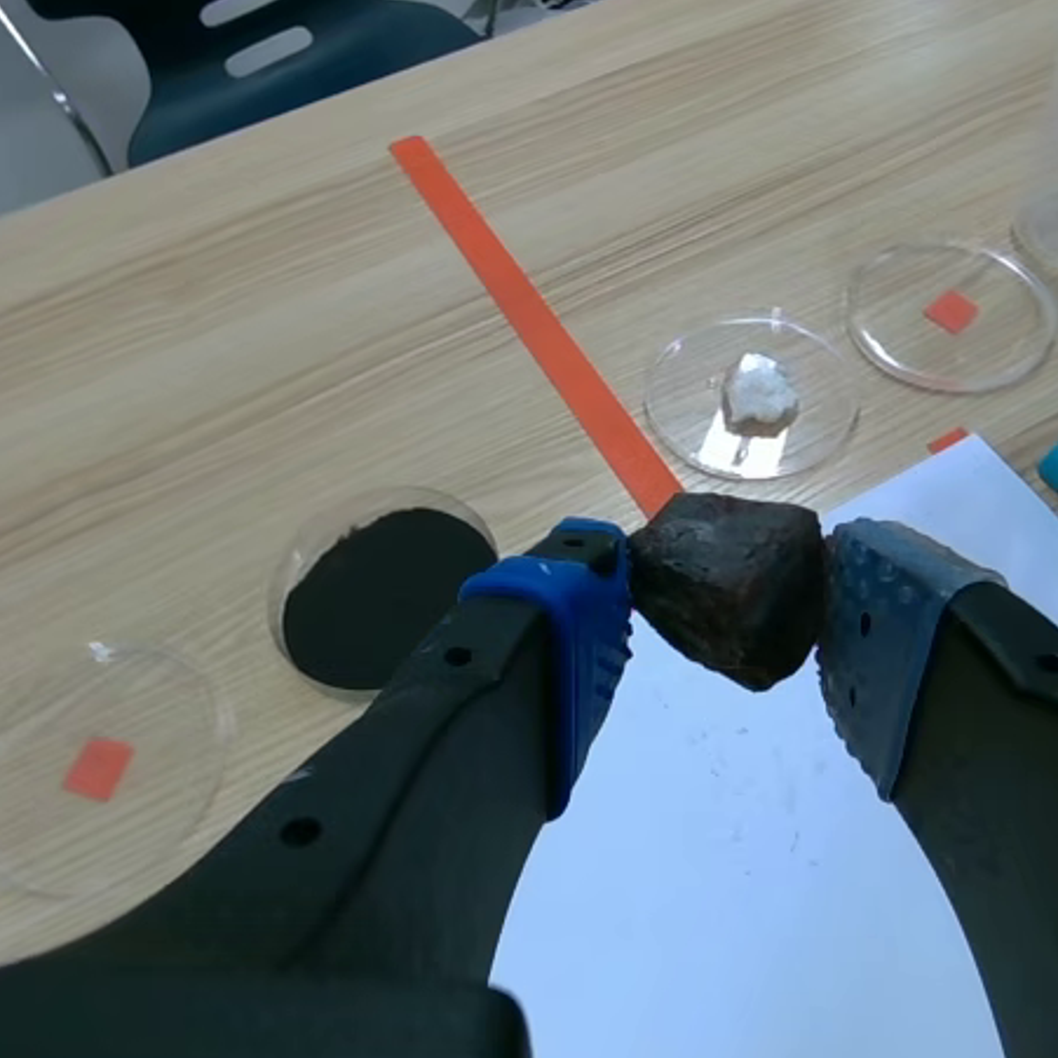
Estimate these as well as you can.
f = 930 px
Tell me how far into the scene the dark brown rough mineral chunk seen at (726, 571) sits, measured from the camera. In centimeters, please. ~13.0 cm
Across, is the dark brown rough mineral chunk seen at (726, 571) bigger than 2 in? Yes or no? no
